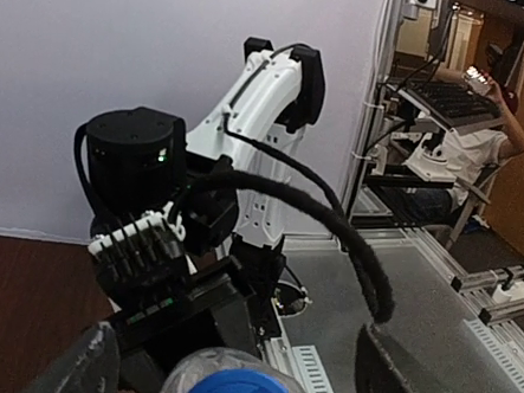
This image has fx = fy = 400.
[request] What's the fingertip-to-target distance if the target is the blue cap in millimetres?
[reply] 14mm
